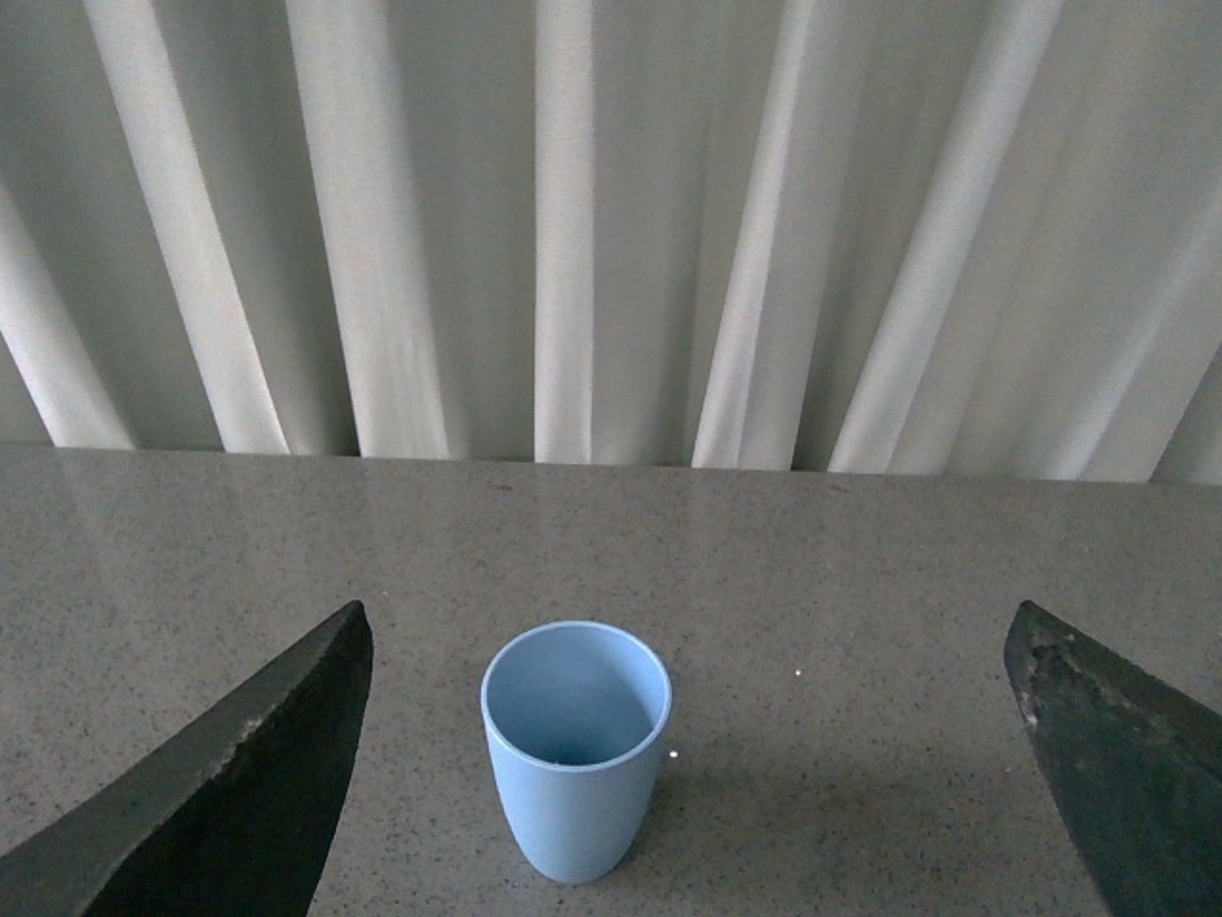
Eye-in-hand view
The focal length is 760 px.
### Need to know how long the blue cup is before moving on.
0.114 meters.

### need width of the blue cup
0.072 meters.

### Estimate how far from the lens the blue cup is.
0.372 meters.

